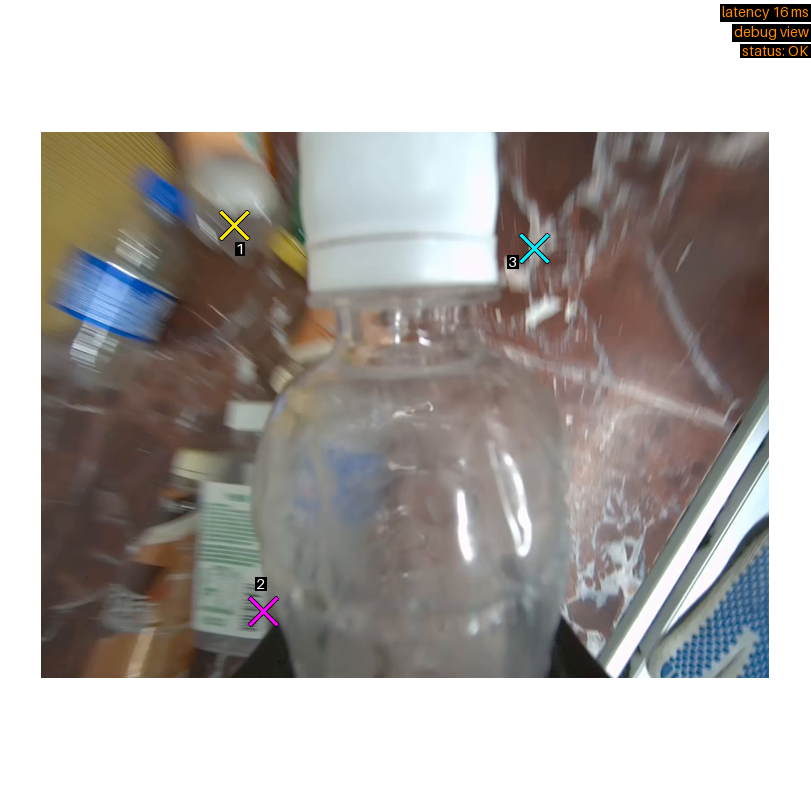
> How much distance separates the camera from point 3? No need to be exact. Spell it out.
Two hundred thirty-one millimetres.
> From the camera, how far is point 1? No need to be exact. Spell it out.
Two hundred twenty-six millimetres.
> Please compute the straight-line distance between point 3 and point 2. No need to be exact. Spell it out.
Three hundred ten millimetres.
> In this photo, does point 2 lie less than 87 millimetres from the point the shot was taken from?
No.
